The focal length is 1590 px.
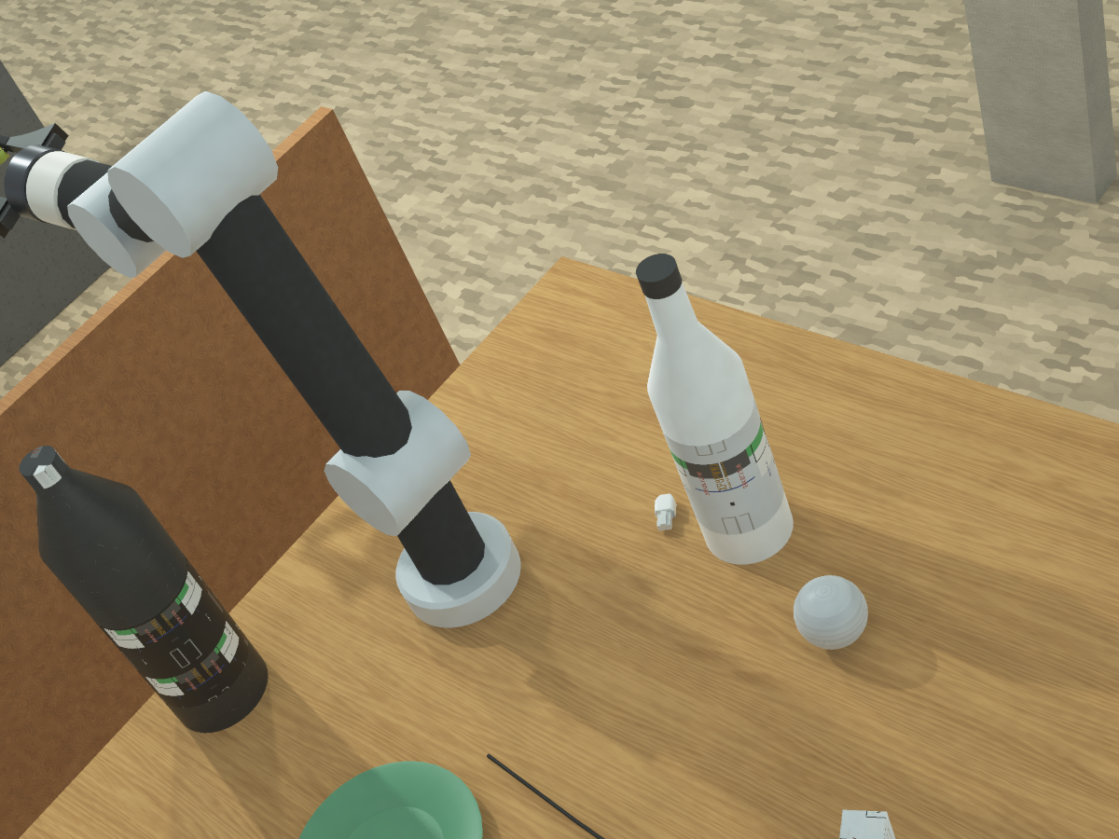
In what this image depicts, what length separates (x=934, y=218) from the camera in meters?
2.537

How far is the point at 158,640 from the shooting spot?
1286mm

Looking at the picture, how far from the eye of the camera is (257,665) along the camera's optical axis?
138.5 cm

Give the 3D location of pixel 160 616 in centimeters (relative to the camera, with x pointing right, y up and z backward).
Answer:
(-31.9, -15.8, -127.3)

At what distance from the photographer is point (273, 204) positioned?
1.764 metres

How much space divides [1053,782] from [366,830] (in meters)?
0.521

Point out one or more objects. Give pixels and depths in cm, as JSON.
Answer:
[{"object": "ball", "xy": [830, 612], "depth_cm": 120.0}, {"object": "bottle", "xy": [144, 594], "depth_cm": 125.3}]

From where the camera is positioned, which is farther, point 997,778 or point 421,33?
point 421,33

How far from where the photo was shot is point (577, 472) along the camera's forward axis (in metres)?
1.454

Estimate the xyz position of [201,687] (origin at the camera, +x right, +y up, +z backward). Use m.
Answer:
(-0.300, -0.225, -1.334)

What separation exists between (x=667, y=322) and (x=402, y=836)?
0.450m

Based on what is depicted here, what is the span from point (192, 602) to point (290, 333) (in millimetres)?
260

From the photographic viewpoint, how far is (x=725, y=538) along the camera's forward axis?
1.302m

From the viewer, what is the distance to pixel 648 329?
5.107 ft

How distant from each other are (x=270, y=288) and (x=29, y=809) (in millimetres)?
873

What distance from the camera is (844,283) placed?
2.498 m

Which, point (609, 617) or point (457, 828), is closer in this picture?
point (457, 828)

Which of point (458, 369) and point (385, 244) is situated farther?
point (385, 244)
